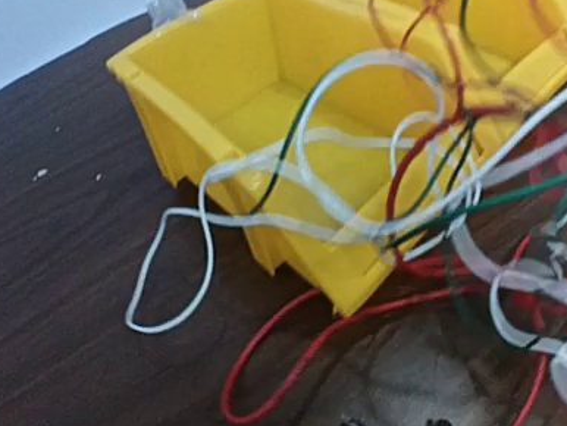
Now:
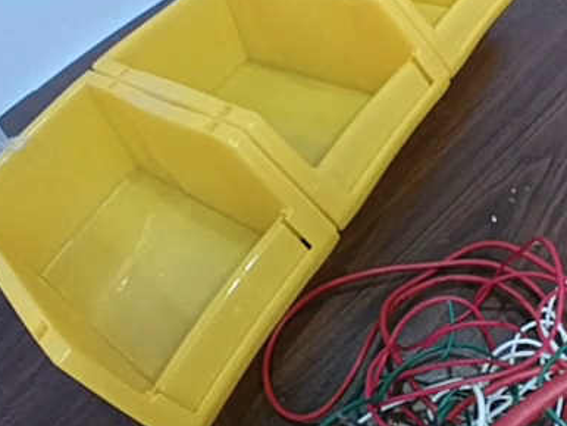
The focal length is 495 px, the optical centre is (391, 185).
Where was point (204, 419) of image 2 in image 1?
[369, 286]
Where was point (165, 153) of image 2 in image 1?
[335, 59]
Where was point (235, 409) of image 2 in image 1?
[379, 296]
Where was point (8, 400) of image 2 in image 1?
[104, 269]
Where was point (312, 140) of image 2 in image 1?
hidden
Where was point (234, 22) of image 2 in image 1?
out of view
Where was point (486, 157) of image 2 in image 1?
out of view
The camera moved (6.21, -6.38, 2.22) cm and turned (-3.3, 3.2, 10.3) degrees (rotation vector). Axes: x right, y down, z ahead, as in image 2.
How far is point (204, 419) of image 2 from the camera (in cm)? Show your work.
Same point in image 1: (369, 286)
Lens distortion: too large to triangulate
Depth: about 17.4 cm
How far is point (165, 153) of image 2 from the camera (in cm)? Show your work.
Same point in image 1: (335, 59)
Lens distortion: too large to triangulate
Depth: about 25.2 cm
